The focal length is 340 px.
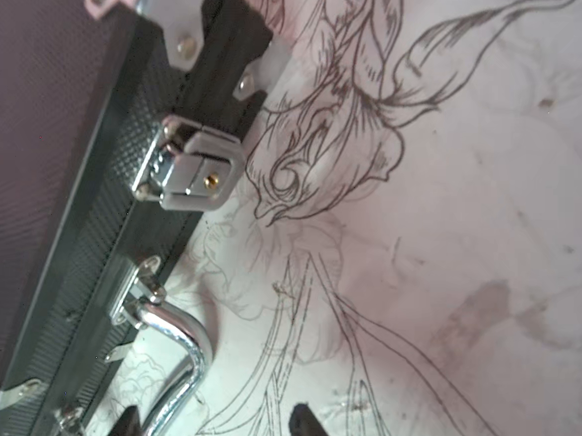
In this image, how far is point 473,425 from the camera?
10.1cm

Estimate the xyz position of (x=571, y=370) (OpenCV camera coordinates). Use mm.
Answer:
(63, 34, 94)

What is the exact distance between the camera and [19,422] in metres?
0.118

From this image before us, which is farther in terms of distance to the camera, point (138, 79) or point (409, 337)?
point (409, 337)

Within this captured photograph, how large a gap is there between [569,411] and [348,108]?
0.298 ft

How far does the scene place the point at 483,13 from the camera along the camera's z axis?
10.2 centimetres

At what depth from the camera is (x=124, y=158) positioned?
87mm

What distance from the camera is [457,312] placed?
0.103 meters

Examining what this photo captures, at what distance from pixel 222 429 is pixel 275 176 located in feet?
0.328

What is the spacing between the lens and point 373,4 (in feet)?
0.370

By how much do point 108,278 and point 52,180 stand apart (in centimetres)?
3.9

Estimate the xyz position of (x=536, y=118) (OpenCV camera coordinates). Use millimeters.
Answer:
(57, -22, 97)

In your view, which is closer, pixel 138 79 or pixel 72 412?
pixel 138 79

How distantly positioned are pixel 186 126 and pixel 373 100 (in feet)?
0.189

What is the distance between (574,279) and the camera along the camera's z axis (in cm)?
9.4

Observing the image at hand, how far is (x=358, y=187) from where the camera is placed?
114mm

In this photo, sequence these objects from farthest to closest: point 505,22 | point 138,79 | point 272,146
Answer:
1. point 272,146
2. point 505,22
3. point 138,79

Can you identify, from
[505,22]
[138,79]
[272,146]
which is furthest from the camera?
[272,146]

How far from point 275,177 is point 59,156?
7.2 cm

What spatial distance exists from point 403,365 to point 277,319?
42 millimetres

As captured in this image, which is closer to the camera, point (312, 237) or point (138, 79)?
point (138, 79)

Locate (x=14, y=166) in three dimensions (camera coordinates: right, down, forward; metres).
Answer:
(-0.092, -0.017, 0.095)

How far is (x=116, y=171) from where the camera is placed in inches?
3.44
